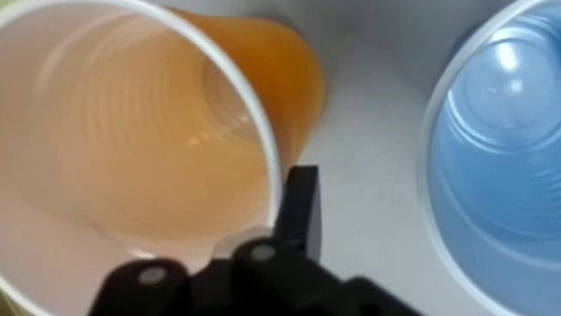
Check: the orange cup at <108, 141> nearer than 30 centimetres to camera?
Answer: Yes
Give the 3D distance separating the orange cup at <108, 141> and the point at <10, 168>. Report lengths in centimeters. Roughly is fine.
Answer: 4
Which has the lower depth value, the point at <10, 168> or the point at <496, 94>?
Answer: point at <10, 168>
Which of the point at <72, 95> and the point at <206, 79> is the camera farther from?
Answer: point at <206, 79>
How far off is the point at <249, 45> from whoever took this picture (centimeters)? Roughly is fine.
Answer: 19
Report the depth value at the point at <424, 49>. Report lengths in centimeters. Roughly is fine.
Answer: 26
